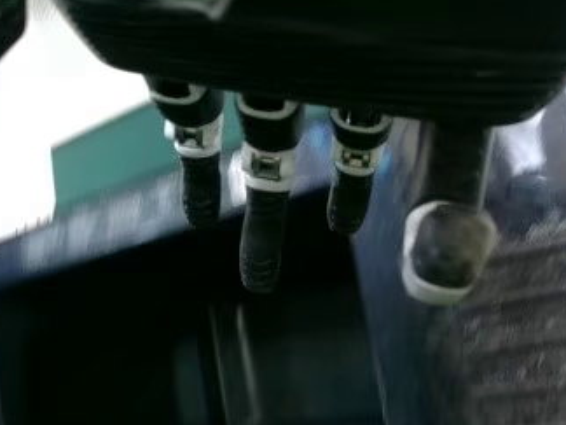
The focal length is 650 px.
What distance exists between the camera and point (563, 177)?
0.698 feet

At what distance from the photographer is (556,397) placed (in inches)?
8.15

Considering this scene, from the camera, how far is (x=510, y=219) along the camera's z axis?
221mm

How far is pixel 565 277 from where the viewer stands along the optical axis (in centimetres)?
21.0

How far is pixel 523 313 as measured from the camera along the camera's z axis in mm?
217

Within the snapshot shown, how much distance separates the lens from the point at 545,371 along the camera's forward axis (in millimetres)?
210

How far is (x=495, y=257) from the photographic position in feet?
0.732

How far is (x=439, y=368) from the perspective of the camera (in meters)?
0.233
